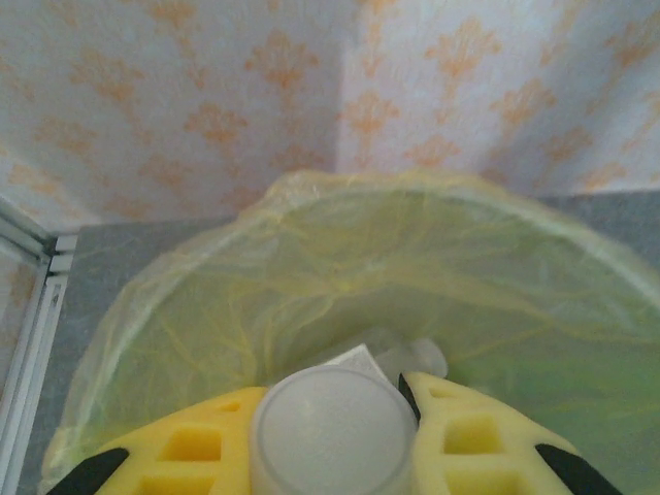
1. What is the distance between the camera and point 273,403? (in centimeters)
8 centimeters
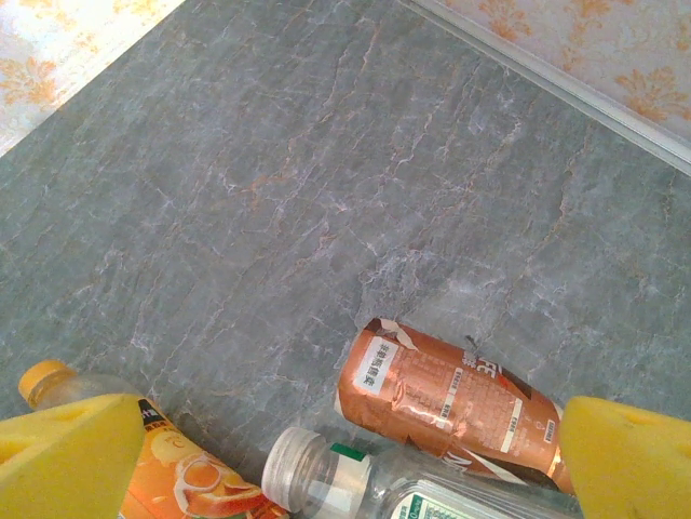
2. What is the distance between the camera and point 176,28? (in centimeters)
45 centimeters
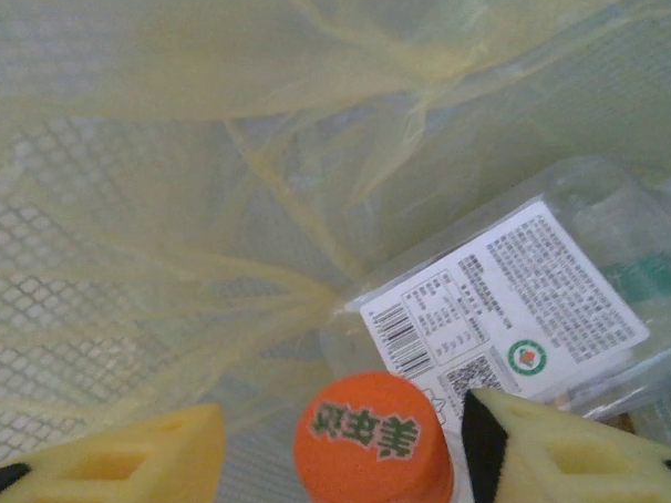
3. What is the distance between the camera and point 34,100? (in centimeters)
6 centimeters
